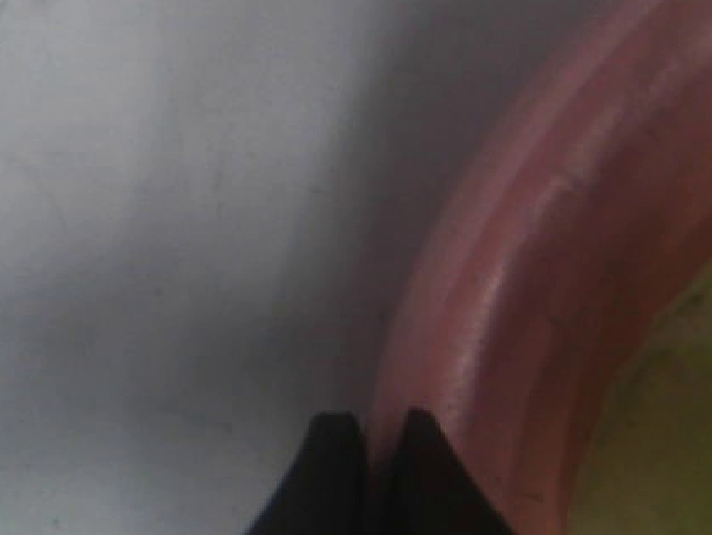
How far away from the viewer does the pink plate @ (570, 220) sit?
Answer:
5.1 in
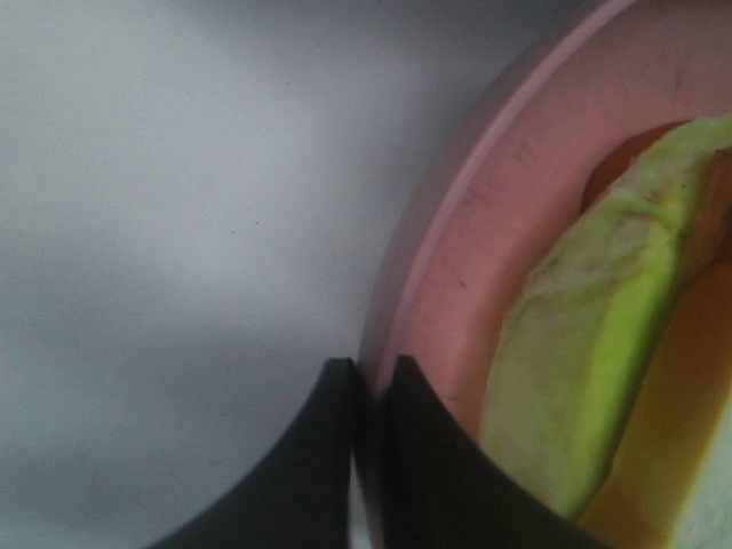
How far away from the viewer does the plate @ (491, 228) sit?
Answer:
4.9 in
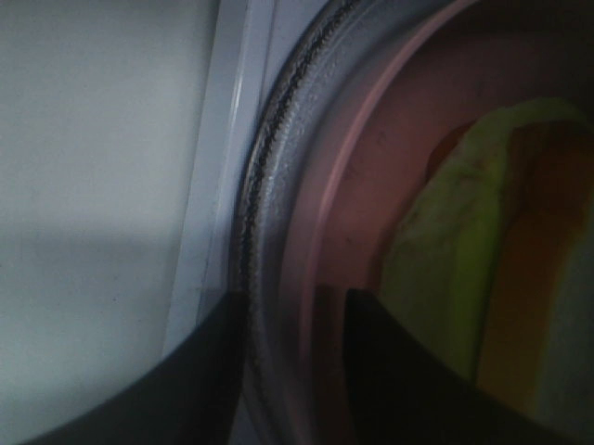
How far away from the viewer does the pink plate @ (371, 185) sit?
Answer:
6.0 in
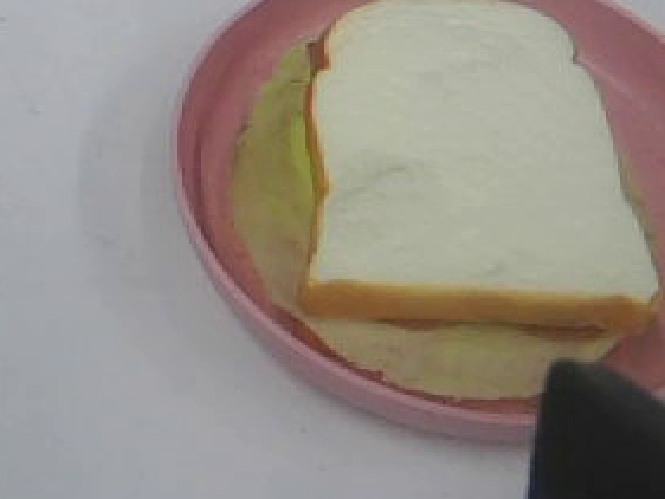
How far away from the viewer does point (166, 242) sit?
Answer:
17.0 in
